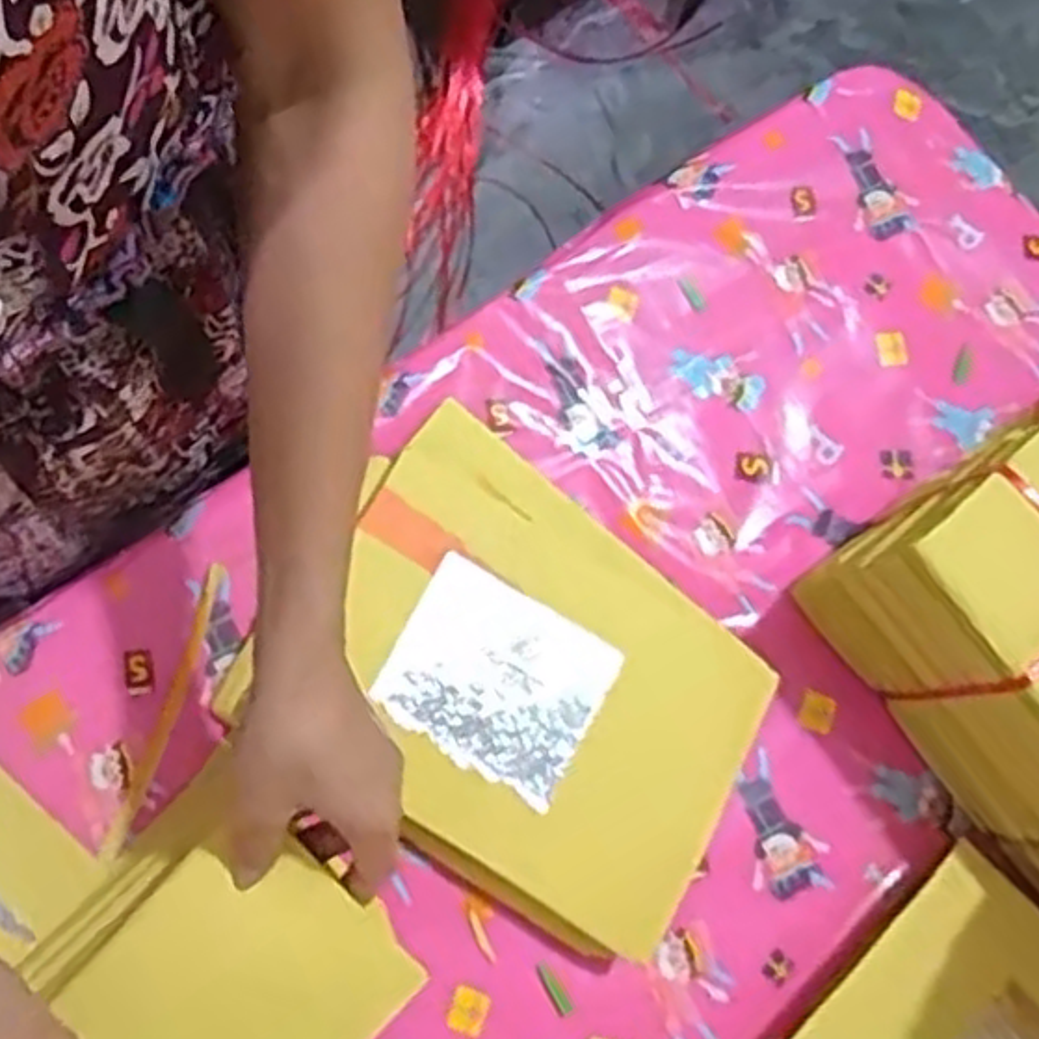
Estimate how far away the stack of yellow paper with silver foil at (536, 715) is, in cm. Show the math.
Edge pixels: (354, 541), (710, 843)
Physical size ≈ 25.2 cm
Size in the image = sqrt((710 - 354)^2 + (843 - 541)^2) = 467 px
Focal length ≈ 1120 px
Depth = focal length * physical size / size in the image = 1120 * 25.2 / 467 = 60.4 cm
